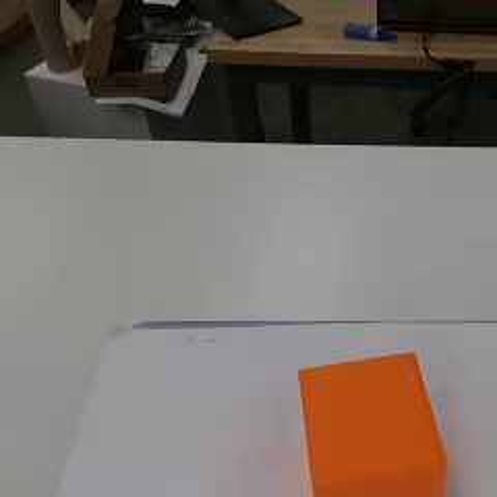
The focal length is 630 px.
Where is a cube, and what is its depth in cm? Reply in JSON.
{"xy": [371, 425], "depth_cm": 23.9}
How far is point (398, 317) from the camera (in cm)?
55.8
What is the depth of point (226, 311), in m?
0.574
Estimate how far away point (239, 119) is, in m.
1.360
